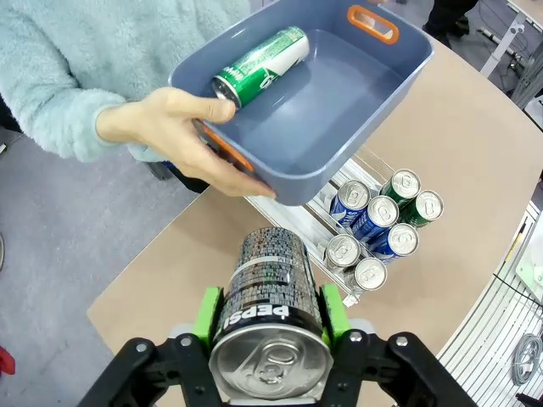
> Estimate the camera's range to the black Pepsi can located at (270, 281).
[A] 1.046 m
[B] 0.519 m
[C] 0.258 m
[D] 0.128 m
D
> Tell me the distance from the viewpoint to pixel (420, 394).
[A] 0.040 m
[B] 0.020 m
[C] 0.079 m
C
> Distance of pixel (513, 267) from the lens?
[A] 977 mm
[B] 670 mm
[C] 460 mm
B
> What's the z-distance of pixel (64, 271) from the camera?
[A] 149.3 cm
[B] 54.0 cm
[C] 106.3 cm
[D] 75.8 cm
A
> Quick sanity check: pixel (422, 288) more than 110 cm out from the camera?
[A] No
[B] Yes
A
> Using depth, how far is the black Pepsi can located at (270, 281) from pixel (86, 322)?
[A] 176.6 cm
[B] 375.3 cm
A
